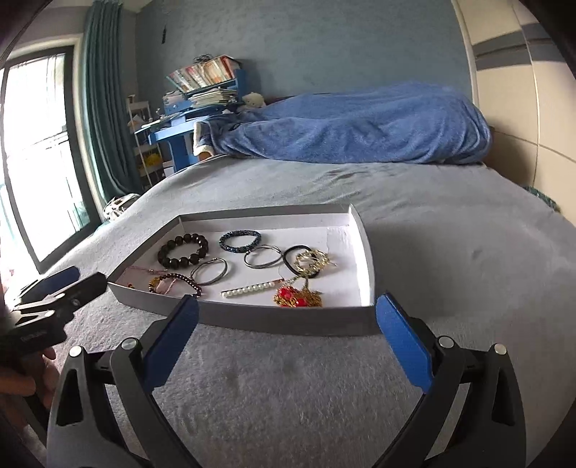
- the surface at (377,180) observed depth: 51.4 centimetres
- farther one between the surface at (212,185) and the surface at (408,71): The surface at (408,71)
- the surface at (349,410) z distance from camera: 10.6 centimetres
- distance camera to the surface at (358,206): 39.1 centimetres
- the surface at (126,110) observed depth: 143.2 centimetres
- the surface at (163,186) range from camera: 63.9 centimetres
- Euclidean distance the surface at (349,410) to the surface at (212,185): 64.9 centimetres
